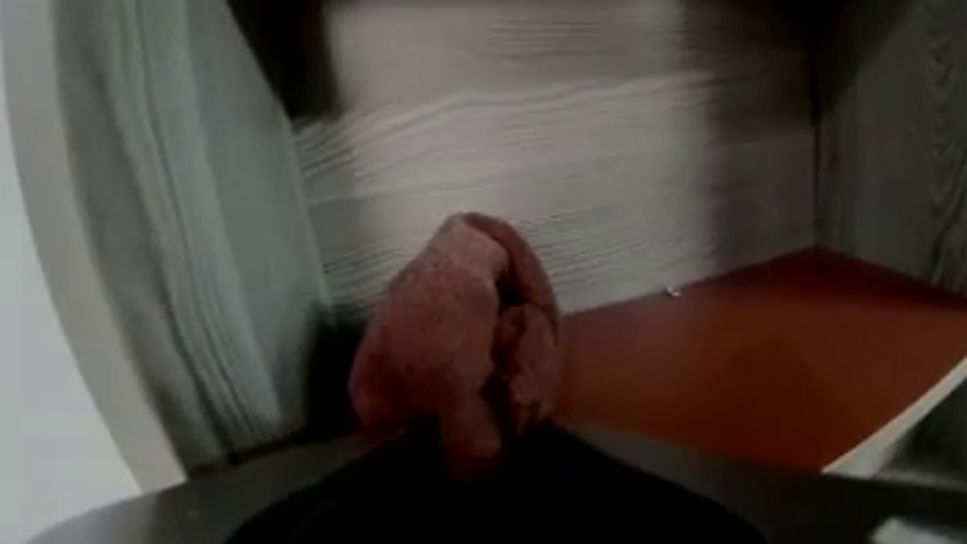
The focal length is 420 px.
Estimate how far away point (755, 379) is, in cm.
13.3
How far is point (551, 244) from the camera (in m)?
0.200
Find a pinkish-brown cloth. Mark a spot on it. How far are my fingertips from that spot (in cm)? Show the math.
Where the fingertips would meet: pixel (499, 404), depth ≈ 11.0 cm
Pinkish-brown cloth: pixel (460, 346), depth ≈ 9.5 cm
Forward = object depth - fingertip depth = 9.5 - 11.0 = -1.5 cm
Right of the fingertips ≈ -1.0 cm
Down from the fingertips ≈ -2.2 cm
Total distance = √(forward² + right² + down²) = √((-1.5)² + (-1.0)² + (-2.2)²) = 2.8 cm
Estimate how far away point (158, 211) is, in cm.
7.1
